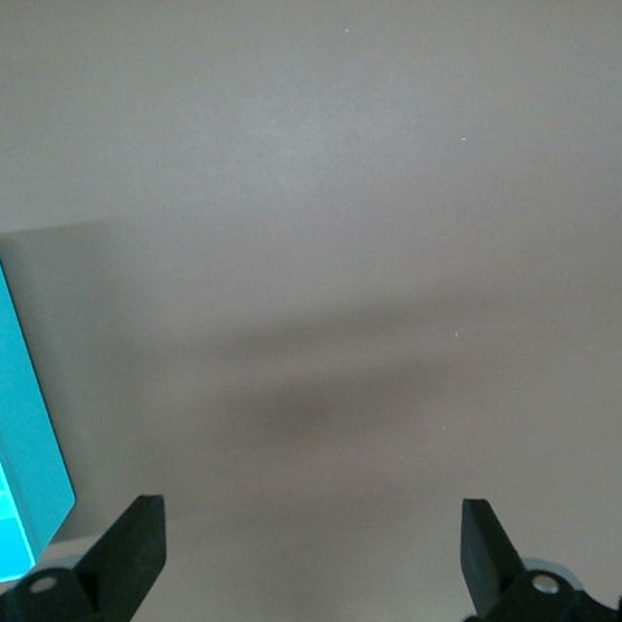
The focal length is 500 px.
Does the teal bin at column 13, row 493 appear on the left or right relative to the tool tip? Answer in a sentence.
Answer: Relative to the gripper, the teal bin is on the left.
How far ahead of the fingertips is the teal bin, measured along the gripper's pointing direction? (Unit: centimetres) Answer in a sentence.
Answer: The forward distance from the fingertips along the tool axis to the teal bin is 26.7 cm.
